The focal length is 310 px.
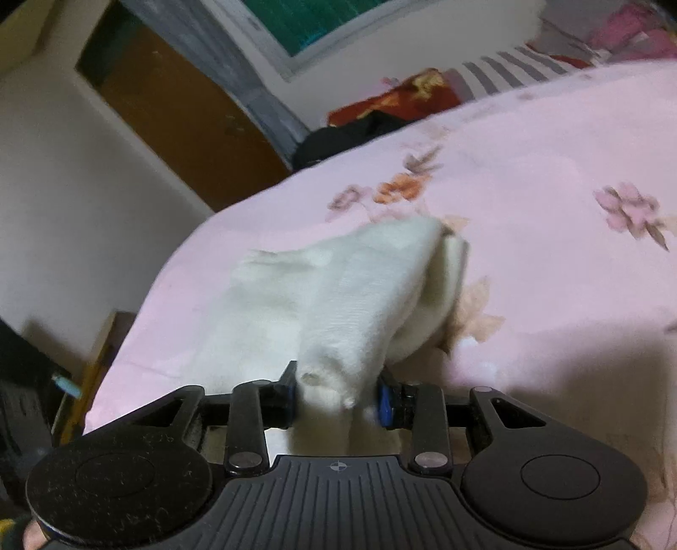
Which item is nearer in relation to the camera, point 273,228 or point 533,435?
point 533,435

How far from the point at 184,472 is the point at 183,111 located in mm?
2326

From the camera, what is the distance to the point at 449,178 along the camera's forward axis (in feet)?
0.832

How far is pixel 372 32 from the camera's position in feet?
4.111

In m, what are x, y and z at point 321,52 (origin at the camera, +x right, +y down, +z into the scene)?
(-0.081, -1.358, 1.398)

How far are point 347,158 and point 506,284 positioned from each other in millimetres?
308

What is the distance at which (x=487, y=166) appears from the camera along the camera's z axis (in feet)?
0.776

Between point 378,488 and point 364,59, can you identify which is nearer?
point 378,488

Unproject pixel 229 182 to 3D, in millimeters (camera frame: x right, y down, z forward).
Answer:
(-795, -818, 2155)

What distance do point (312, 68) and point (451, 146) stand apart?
165.7 centimetres

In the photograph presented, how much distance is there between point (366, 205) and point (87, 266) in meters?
2.147

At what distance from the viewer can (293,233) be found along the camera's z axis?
351 mm

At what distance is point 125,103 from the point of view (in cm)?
166.0

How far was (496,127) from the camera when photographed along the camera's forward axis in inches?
10.25

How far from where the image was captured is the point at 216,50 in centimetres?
127.0

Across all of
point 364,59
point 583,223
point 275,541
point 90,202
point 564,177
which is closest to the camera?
point 275,541

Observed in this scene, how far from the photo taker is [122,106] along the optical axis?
1682 millimetres
